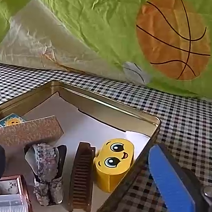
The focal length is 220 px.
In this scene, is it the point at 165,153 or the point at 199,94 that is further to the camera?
the point at 199,94

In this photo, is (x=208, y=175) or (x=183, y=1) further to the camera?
(x=183, y=1)

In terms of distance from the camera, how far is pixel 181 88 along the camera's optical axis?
0.435 m

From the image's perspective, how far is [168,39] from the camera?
1.265 ft

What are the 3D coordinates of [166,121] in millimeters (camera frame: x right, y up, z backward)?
(109, -28, -379)

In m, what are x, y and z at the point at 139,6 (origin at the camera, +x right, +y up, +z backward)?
(0.065, 0.181, -0.370)

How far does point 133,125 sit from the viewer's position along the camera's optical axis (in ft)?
1.043

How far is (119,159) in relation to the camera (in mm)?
235

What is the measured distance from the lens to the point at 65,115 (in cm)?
34.7

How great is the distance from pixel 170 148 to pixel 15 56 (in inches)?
16.51

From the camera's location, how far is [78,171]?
237 millimetres

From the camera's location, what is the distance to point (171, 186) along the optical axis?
9.3 centimetres

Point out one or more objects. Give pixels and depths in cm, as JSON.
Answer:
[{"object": "brown patterned box", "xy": [29, 128], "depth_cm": 22.3}, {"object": "brown comb", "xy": [81, 176], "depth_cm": 23.0}, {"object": "yellow smiley block", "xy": [114, 162], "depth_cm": 23.0}, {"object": "gold metal tin", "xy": [109, 101], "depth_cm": 32.6}]

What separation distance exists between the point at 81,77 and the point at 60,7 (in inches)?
6.59

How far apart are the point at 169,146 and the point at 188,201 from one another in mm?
252

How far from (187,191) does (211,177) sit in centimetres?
22.8

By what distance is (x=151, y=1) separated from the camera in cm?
36.0
